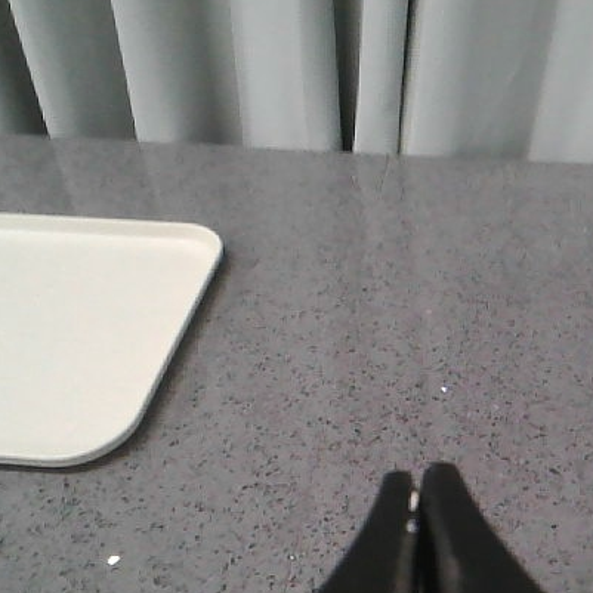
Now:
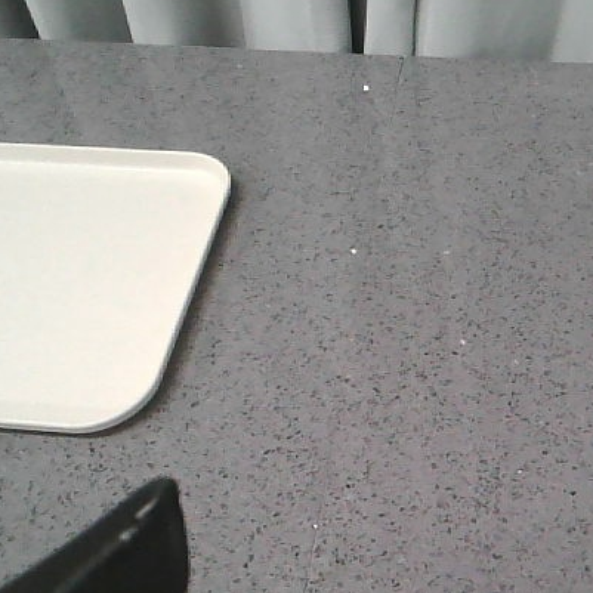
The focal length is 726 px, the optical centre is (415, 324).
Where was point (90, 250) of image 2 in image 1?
[81, 307]
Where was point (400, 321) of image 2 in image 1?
[381, 370]
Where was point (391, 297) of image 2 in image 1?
[373, 350]
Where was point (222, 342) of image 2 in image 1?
[205, 387]
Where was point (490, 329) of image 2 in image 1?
[470, 377]
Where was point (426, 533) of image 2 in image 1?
hidden
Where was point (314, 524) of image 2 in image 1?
[290, 555]
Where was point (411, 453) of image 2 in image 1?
hidden
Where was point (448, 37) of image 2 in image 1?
[431, 137]
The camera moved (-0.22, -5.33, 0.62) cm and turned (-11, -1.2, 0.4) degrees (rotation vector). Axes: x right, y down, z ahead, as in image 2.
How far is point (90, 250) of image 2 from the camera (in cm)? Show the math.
In image 1: (81, 307)
Lens distortion: small
Corrected for the turn = (81, 307) rotated by (11, 1.2, -0.4) degrees = (91, 168)
Parallax in y = 168 - 250 = -82 px
Pixels from centre = 168 - 324 = -156 px
Depth = (focal length * move down - pixels from centre * move ahead) / parallax = (726 * (-5.33) - (-156) * 0.62) / (-82) = (-3869.58 - (-96.72)) / (-82) = -3772.86 / (-82) = 46.0 cm
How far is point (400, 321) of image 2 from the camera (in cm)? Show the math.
In image 1: (381, 370)
Lens distortion: small
Corrected for the turn = (381, 370) rotated by (11, 1.2, -0.4) degrees = (396, 230)
Parallax in y = 230 - 321 = -91 px
Pixels from centre = 230 - 324 = -94 px
Depth = (focal length * move down - pixels from centre * move ahead) / parallax = (726 * (-5.33) - (-94) * 0.62) / (-91) = (-3869.58 - (-58.28)) / (-91) = -3811.3 / (-91) = 41.9 cm
